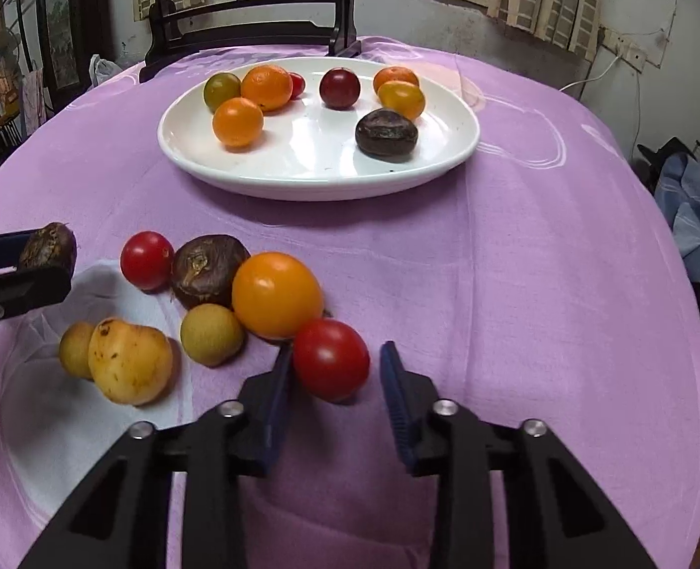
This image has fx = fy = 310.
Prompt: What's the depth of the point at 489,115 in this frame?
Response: 256 mm

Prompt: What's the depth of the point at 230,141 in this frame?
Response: 184 mm

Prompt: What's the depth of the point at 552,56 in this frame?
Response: 600 mm

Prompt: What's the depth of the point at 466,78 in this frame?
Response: 307 mm

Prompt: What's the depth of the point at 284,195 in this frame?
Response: 148 mm

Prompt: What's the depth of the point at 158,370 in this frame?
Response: 100 mm

